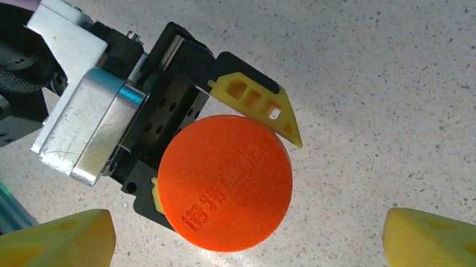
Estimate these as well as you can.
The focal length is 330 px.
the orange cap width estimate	4.9 cm
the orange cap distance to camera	12.0 cm
